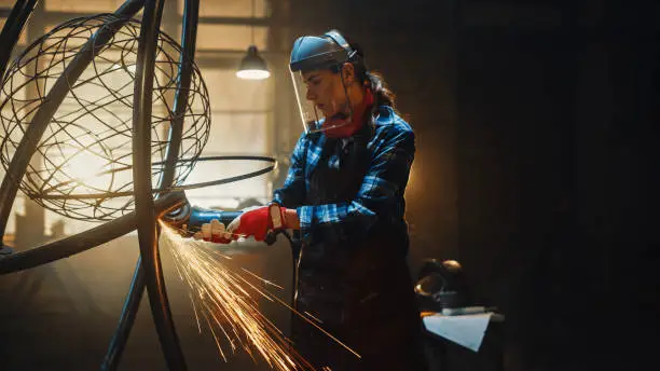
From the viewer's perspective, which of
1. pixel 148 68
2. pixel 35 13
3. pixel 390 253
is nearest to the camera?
pixel 148 68

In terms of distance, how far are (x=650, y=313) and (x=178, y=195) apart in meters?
4.05

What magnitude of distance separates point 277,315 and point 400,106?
1538mm

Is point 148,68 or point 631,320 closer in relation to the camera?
point 148,68

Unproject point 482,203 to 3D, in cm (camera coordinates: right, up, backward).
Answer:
(99, -12, -430)

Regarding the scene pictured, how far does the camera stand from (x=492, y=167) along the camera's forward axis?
4.31m

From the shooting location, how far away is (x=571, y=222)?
4355 millimetres

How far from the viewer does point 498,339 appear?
9.48ft

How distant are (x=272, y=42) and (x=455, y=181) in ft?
4.81

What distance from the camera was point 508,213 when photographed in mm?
4320

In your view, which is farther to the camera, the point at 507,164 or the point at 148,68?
the point at 507,164

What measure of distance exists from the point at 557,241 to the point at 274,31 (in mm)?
2281

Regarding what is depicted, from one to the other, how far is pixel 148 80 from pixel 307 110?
1090 millimetres

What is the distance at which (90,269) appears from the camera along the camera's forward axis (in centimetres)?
403

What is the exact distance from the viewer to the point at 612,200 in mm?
4430

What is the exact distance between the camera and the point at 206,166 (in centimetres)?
405

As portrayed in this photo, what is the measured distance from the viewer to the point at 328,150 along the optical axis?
1860 mm

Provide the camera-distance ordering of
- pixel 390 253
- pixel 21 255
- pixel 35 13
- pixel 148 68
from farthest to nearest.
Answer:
1. pixel 35 13
2. pixel 390 253
3. pixel 21 255
4. pixel 148 68

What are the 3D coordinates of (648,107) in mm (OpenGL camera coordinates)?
(2133, 523, -4426)

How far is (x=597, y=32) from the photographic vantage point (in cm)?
440

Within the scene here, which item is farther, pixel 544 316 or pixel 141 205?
pixel 544 316

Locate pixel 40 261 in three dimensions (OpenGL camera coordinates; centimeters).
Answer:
(-49, -13, -112)

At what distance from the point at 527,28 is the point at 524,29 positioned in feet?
0.08
